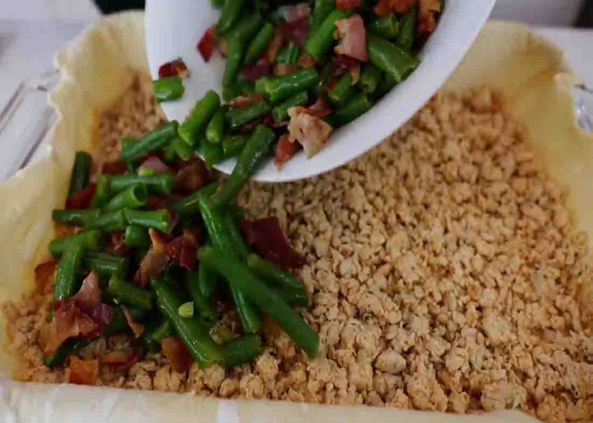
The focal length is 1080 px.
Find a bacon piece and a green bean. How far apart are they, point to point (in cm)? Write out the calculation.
Bacon piece: at (270, 242), depth ≈ 36.5 cm
Green bean: at (262, 297), depth ≈ 34.1 cm
Difference across the image ≈ 1.7 cm
Depth difference = 36.5 - 34.1 = 2.4 cm
Total distance = √(difference across the image² + depth difference²) = √(1.7² + 2.4²) = 2.9 cm
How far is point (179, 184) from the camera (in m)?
0.385
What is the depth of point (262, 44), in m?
0.383
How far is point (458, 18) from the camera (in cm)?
34.7
